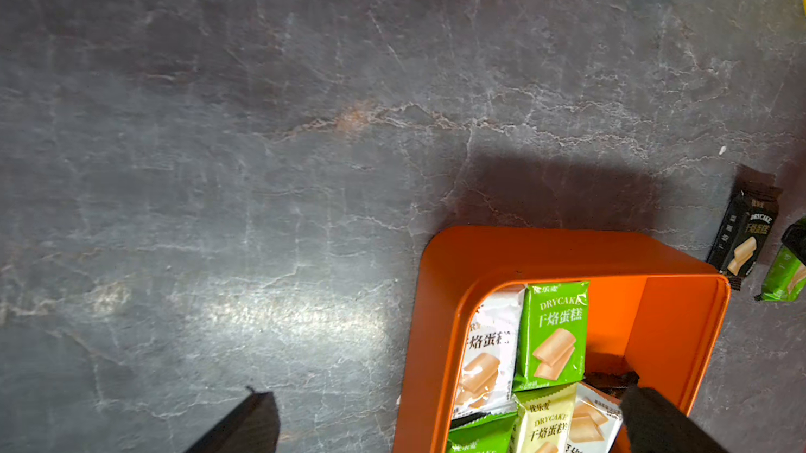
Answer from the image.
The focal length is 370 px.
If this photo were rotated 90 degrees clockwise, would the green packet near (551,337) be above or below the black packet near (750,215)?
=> above
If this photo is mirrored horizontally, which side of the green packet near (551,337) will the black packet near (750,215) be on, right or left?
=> left
